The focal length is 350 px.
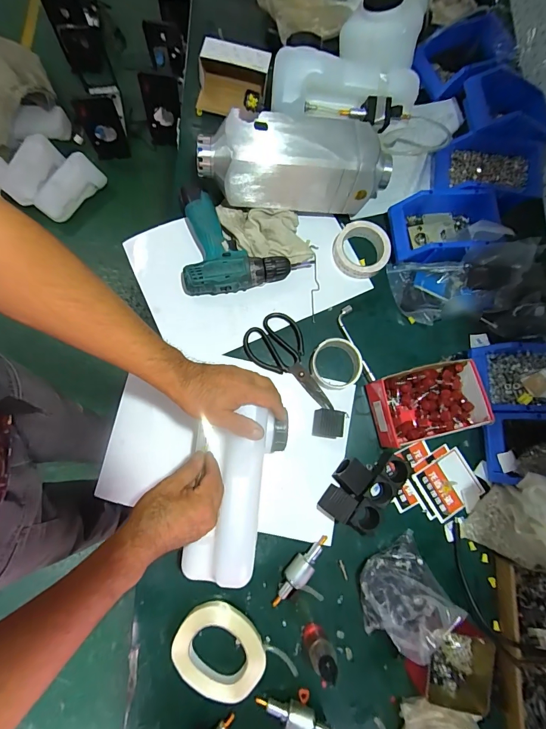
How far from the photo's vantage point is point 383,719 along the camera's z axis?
52.6 cm

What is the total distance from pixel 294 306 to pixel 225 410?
11.18 inches

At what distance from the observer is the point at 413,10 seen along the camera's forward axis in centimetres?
61.8

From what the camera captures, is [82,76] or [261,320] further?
[82,76]

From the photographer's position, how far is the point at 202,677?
50.6 centimetres

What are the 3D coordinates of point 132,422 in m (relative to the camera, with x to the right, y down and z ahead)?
(-0.234, 0.096, 0.585)

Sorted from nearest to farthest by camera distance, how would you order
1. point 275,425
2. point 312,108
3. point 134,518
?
point 134,518, point 275,425, point 312,108

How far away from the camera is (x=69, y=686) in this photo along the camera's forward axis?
1.132 meters

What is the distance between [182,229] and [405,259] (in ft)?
1.355

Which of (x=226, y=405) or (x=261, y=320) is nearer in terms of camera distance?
(x=226, y=405)

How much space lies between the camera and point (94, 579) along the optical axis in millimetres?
345

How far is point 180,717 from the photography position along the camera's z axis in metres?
0.501

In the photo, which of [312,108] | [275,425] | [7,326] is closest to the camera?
[275,425]

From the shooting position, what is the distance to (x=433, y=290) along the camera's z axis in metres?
0.663

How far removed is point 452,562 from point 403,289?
482mm

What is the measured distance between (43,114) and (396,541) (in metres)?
1.820

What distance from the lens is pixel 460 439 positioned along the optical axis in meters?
0.619

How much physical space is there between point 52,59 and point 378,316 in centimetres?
176.5

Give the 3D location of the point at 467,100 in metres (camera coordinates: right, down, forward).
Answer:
(0.405, -0.549, 0.733)

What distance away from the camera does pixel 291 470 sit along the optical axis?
59.8 cm

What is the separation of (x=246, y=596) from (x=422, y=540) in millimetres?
302

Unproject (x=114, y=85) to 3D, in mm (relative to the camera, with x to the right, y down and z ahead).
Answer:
(-646, -1135, 1432)

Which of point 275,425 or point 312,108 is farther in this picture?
point 312,108
